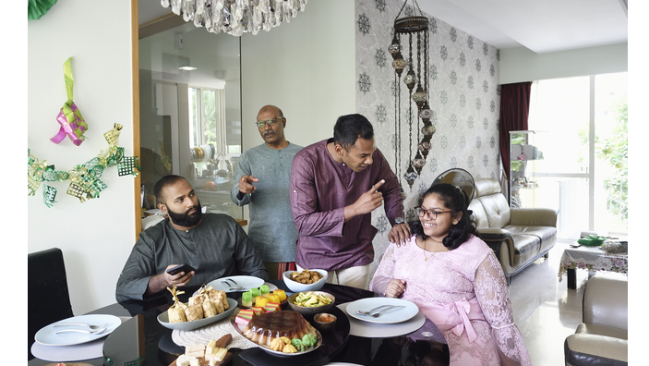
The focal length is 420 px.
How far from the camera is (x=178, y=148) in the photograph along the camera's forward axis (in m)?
3.07

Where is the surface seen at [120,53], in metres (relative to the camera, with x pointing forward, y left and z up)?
(2.20, 1.06, 0.67)

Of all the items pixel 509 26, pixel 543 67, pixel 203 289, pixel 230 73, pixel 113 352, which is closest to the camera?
pixel 113 352

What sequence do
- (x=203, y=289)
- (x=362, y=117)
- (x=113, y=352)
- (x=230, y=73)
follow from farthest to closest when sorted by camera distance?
(x=230, y=73) → (x=362, y=117) → (x=203, y=289) → (x=113, y=352)

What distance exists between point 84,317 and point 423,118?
3222 millimetres

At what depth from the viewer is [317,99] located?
13.1 ft

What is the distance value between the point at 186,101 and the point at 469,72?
4.48 m

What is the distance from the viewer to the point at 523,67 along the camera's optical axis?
6904 millimetres

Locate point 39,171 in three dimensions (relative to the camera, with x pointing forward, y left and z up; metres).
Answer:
(1.87, 1.26, 0.05)

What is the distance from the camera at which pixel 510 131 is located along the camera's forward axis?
6.93m

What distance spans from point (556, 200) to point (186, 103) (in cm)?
625

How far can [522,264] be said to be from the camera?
14.9ft

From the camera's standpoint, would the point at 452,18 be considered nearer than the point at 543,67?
Yes

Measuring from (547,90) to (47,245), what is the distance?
7.45 meters

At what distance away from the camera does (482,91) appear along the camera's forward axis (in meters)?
6.60

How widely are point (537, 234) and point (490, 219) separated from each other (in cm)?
57

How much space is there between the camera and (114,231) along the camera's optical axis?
87.0 inches

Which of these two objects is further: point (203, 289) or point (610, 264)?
point (610, 264)

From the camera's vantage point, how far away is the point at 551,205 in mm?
7002

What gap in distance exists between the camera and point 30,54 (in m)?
1.92

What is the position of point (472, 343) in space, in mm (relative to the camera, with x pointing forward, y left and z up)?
(1567, -549, -594)

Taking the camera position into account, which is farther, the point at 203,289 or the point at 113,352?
the point at 203,289

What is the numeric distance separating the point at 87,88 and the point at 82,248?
2.55ft
